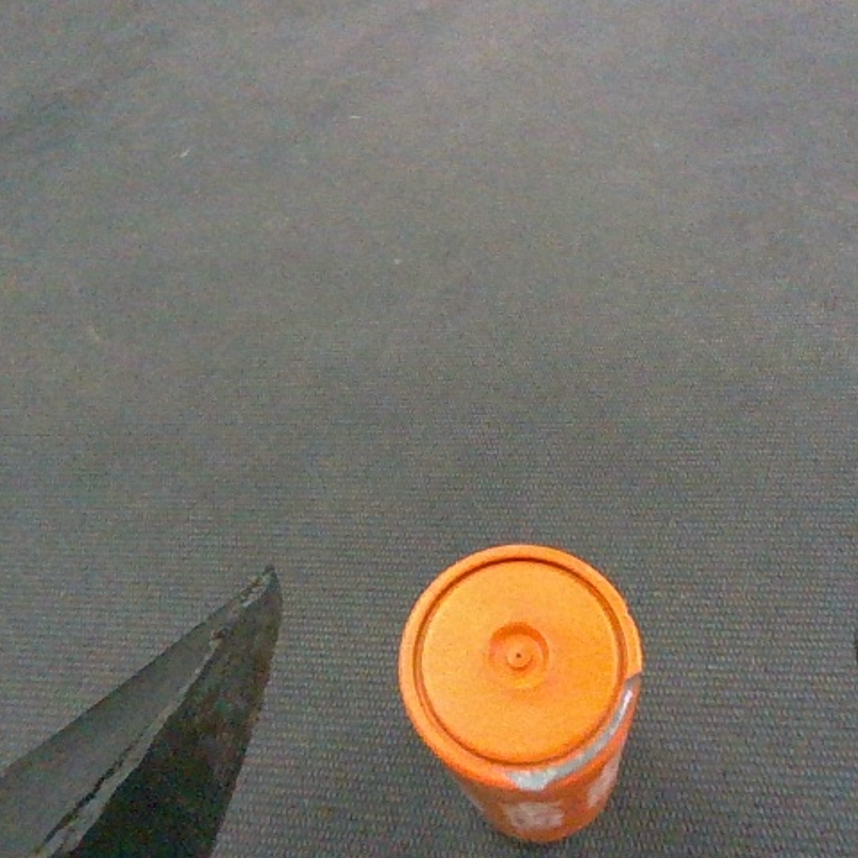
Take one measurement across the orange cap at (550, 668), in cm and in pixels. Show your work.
Physical size ≈ 4.4 cm
Edge pixels: (440, 760), (627, 606)
Size in pixels = sqrt((627 - 440)^2 + (760 - 606)^2) = 242 px
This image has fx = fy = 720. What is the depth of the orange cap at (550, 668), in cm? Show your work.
Depth = focal length * physical size / size in pixels = 720 * 4.4 / 242 = 13.1 cm
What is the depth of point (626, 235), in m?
0.34
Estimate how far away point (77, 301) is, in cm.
35.1
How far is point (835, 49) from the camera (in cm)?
45.2
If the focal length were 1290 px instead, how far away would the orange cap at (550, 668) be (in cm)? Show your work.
Depth = focal length * physical size / size in pixels = 1290 * 4.4 / 242 = 23.5 cm
